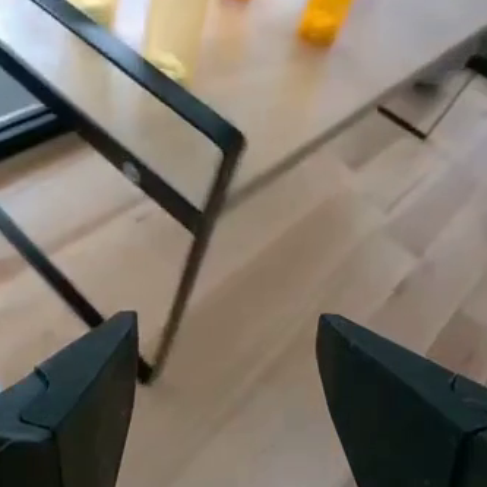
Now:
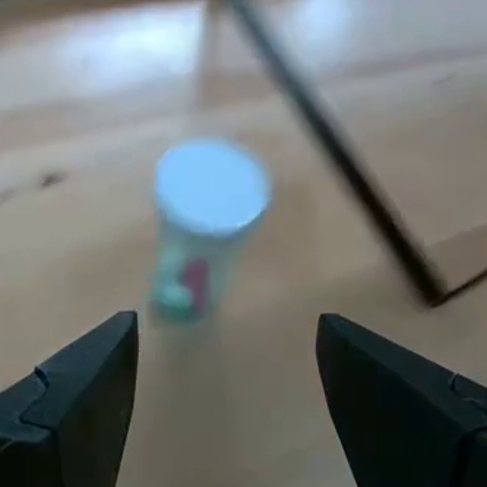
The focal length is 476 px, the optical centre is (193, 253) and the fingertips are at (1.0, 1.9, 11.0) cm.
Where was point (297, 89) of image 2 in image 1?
[38, 260]
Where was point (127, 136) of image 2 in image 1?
out of view
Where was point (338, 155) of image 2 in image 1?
[77, 300]
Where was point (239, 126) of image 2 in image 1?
[3, 301]
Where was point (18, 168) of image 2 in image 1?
out of view
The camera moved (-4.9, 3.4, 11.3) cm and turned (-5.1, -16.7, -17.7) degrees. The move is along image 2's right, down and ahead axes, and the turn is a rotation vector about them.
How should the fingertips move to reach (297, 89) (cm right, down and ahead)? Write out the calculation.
Same point in image 1: (38, 260)
Lens distortion: small
Corrected for the turn = (38, 260) rotated by (5.1, 16.7, 17.7) degrees = (191, 194)
Parallax in x = 191 - 297 = -106 px
Pixels from centre = 191 - 193 = -2 px
Depth = (focal length · move right - pixels from centre · move ahead) / parallax = (476 · (-4.9) - (-2) · 11.3) / (-106) = (-2332.4 - (-22.6)) / (-106) = -2309.8 / (-106) = 21.8 cm
Right of the camera = (x - centre x) · depth / focal length = (297 - 193) · 21.8 / 476 = 4.8 cm
Down from the camera = (y - centre y) · depth / focal length = (89 - 253) · 21.8 / 476 = -7.5 cm
Offset = (right, down, depth) - fingertips = (4.8, -7.5, 21.8) - (1.0, 1.9, 11.0) = (3.8, -9.4, 10.8) cm
Would the fingertips close on that exact spot? no
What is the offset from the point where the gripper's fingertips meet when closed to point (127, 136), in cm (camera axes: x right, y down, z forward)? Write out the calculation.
Same point in image 1: out of view, so can't triangulate
Depth ≈ 19.5 cm
Right of the camera = (x - centre x) · depth / focal length = (127 - 193) · 19.5 / 476 = -2.7 cm
Down from the camera = (y - centre y) · depth / focal length = (136 - 253) · 19.5 / 476 = -4.8 cm
Offset = (right, down, depth) - fingertips = (-2.7, -4.8, 19.5) - (1.0, 1.9, 11.0) = (-3.7, -6.7, 8.5) cm
Would the fingertips close on that exact spot? no
